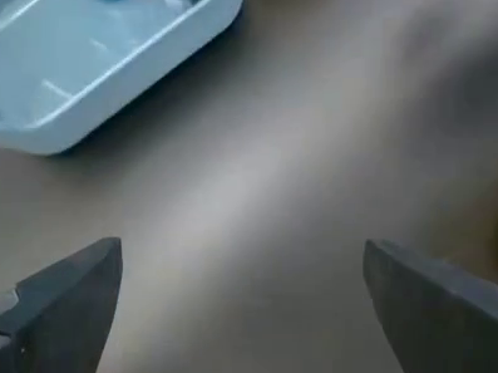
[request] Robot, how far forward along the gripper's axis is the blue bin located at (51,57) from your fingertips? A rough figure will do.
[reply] About 29 centimeters
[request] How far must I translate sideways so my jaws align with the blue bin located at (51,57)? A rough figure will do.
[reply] Left by 15 centimeters
